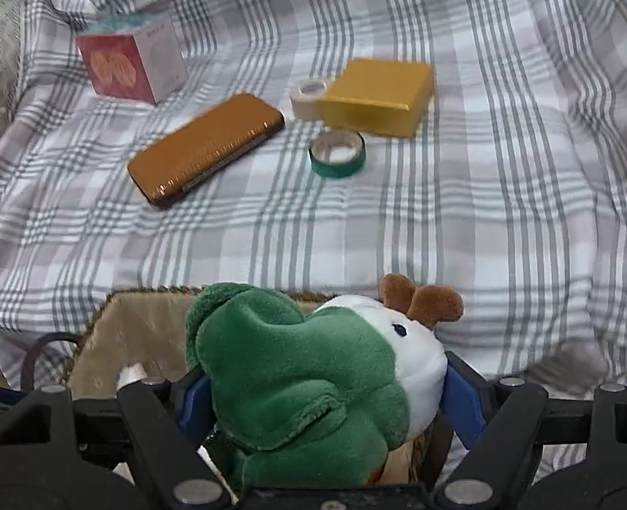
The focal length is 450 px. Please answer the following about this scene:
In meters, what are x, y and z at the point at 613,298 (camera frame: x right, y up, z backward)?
(0.200, -0.030, -0.263)

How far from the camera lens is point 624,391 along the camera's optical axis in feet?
0.255

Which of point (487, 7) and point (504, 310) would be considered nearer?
point (504, 310)

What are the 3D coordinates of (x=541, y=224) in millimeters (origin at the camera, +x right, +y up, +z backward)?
(161, 22, -299)

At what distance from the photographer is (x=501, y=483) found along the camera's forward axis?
0.186 feet

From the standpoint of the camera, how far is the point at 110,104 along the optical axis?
52.3 centimetres

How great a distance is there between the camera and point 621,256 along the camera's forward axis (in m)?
0.274

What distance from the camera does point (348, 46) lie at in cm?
50.7

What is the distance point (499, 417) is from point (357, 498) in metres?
0.035

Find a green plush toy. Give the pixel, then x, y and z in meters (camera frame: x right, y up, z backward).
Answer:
[312,384], at (0.000, -0.030, -0.106)

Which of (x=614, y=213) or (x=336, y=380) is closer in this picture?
(x=336, y=380)

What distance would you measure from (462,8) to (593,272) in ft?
1.151

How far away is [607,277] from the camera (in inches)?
10.51

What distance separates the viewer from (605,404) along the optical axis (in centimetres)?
7.4

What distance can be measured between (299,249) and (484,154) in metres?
0.172

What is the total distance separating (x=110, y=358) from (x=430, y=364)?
27.4 centimetres

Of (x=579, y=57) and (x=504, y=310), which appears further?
(x=579, y=57)

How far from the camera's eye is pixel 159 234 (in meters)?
0.372
